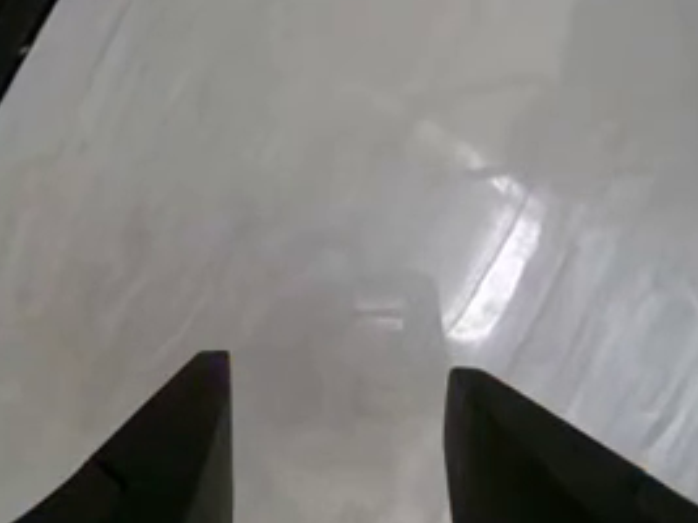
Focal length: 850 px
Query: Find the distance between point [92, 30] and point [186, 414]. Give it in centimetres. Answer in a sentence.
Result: The direct distance between point [92, 30] and point [186, 414] works out to 9.9 cm.
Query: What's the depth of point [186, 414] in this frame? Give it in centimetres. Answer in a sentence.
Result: Measured from the camera, point [186, 414] is 8.4 cm away.
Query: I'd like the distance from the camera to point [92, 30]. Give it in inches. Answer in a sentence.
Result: Looking through the camera, point [92, 30] is about 6.2 in away.
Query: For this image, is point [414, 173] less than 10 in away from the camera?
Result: Yes
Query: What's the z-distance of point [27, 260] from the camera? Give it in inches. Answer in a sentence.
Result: The z-distance from the camera to point [27, 260] is 6.1 in.
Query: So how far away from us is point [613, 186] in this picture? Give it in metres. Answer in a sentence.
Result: Seen from the camera, point [613, 186] lies at a depth of 0.179 m.
